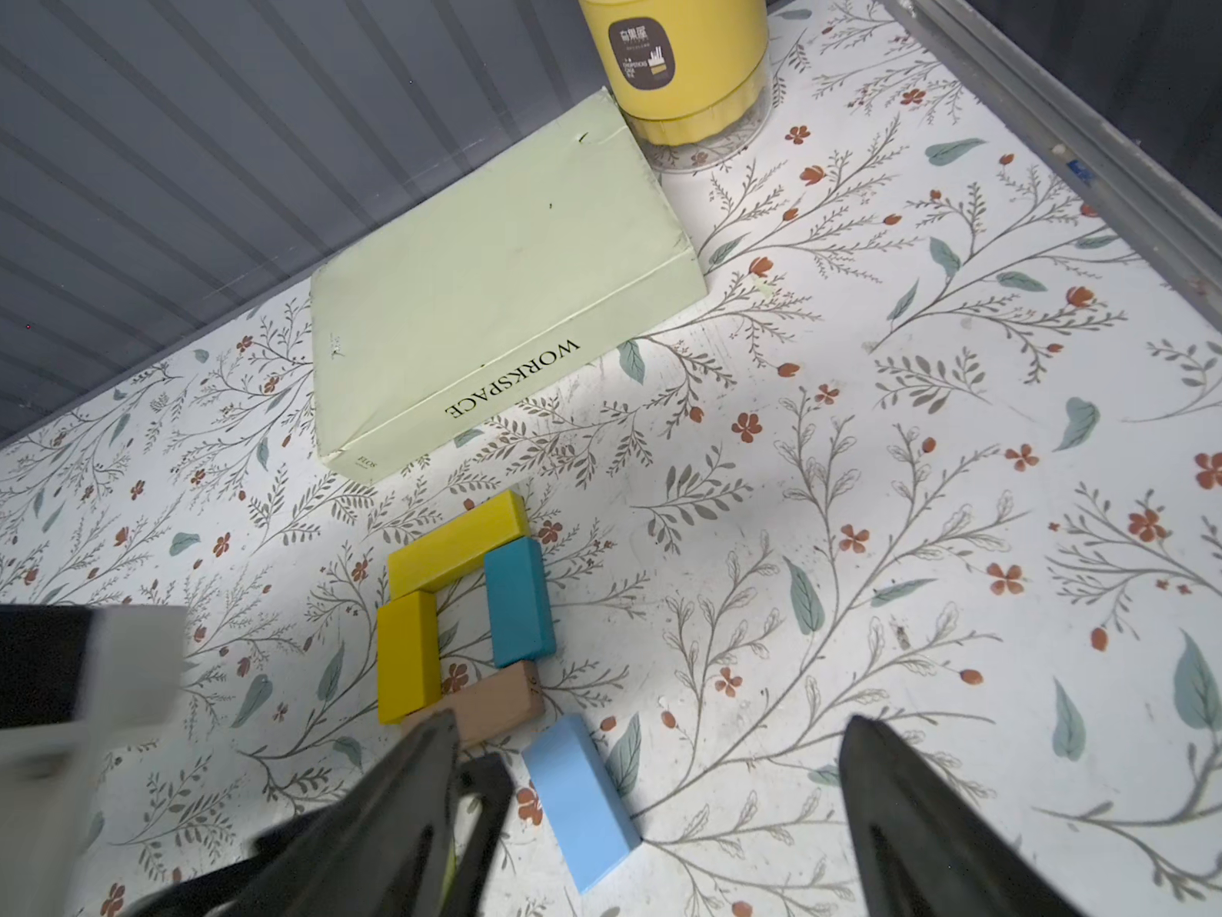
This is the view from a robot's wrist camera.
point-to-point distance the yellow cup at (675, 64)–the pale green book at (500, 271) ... 16.3 cm.
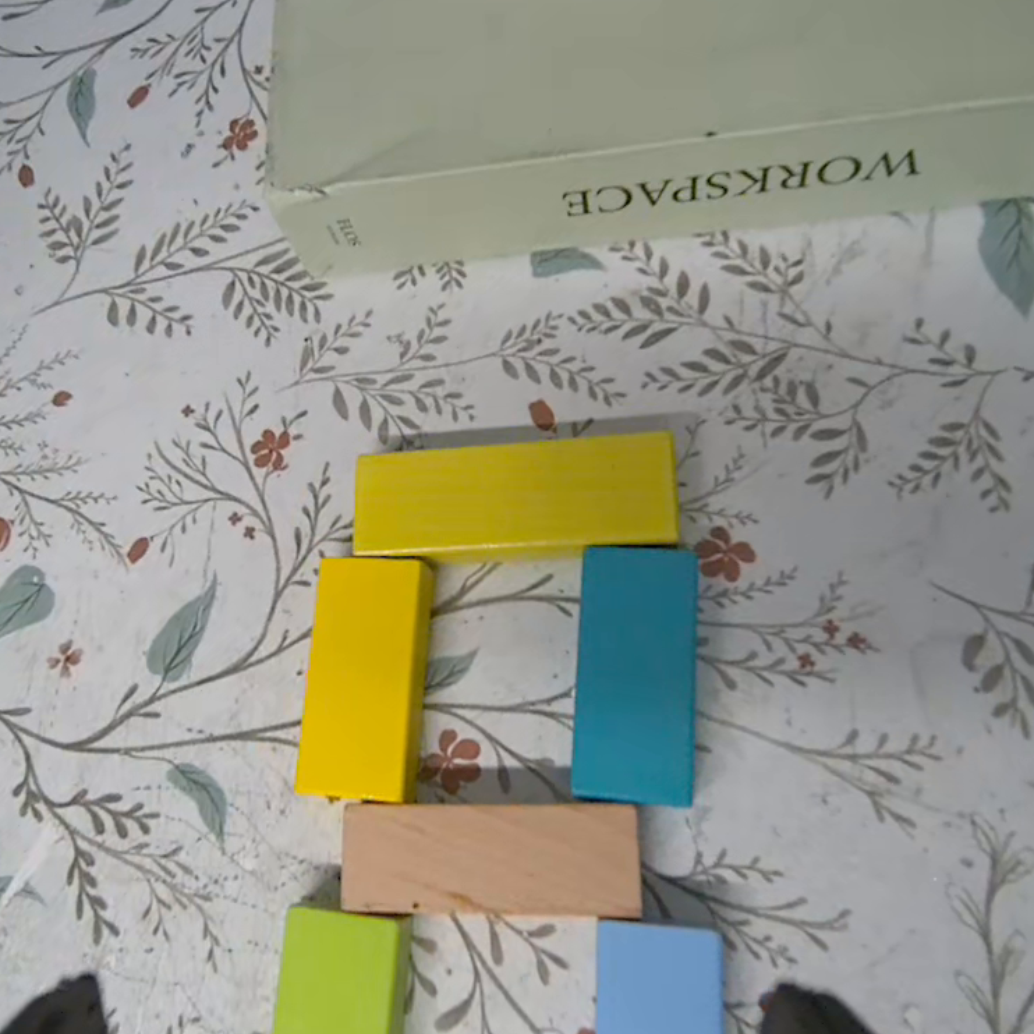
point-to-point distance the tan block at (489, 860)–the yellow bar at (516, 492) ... 9.1 cm.
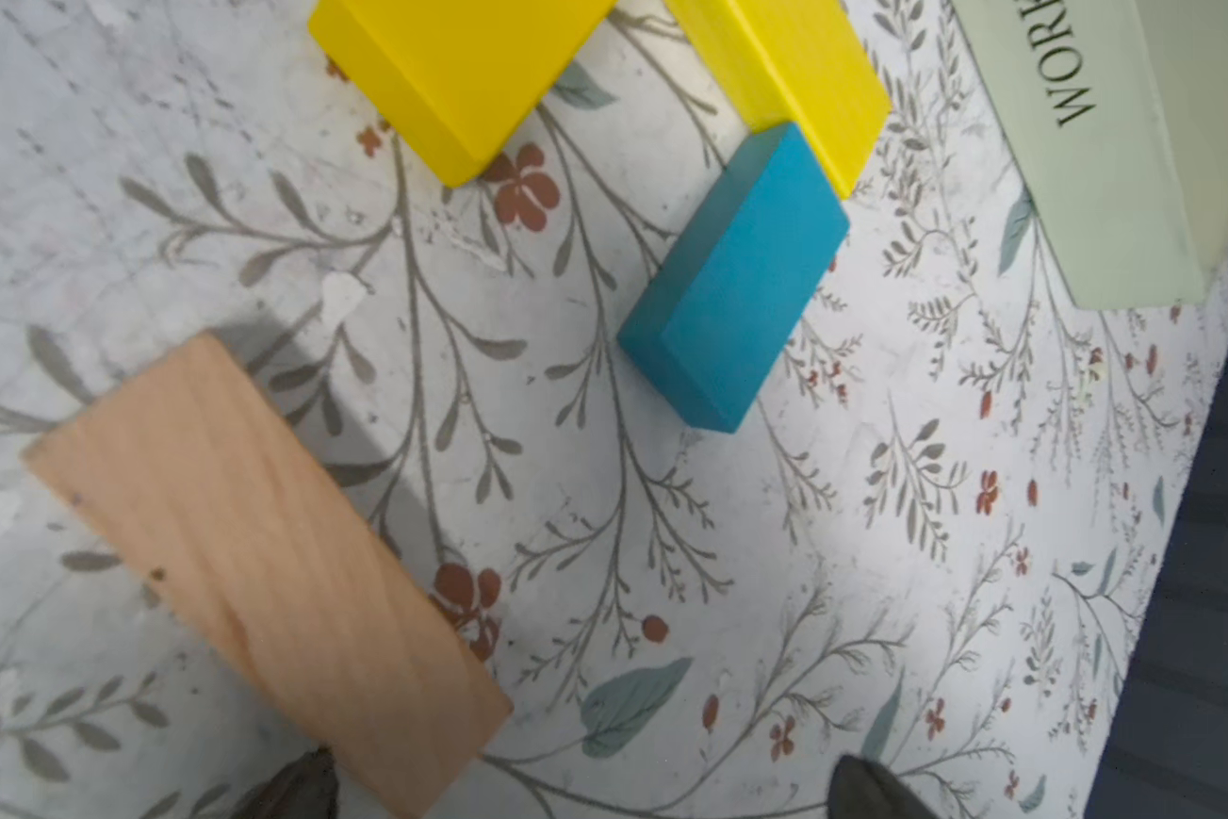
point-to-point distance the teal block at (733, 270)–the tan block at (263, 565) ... 10.1 cm.
